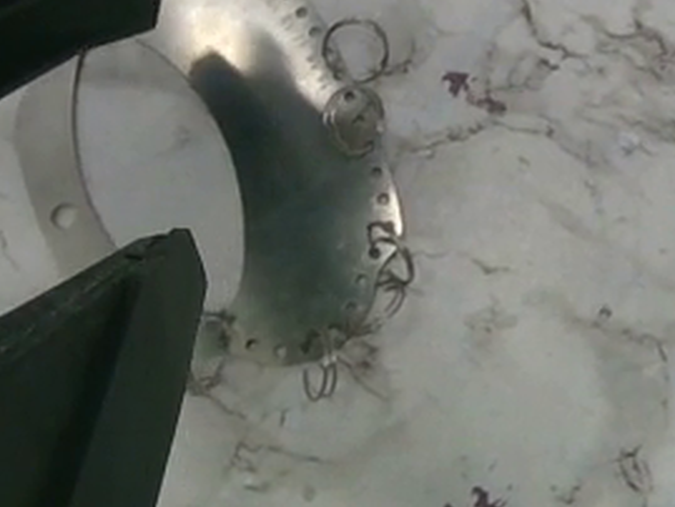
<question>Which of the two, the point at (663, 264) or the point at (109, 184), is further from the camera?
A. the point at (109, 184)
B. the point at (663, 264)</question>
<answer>A. the point at (109, 184)</answer>
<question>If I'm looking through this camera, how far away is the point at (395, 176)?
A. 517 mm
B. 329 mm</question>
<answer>B. 329 mm</answer>
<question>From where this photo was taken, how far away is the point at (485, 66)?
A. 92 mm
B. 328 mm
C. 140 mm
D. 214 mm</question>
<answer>B. 328 mm</answer>
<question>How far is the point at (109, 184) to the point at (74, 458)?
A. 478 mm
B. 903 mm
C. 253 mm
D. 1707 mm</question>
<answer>C. 253 mm</answer>
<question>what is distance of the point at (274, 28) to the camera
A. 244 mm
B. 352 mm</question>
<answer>B. 352 mm</answer>
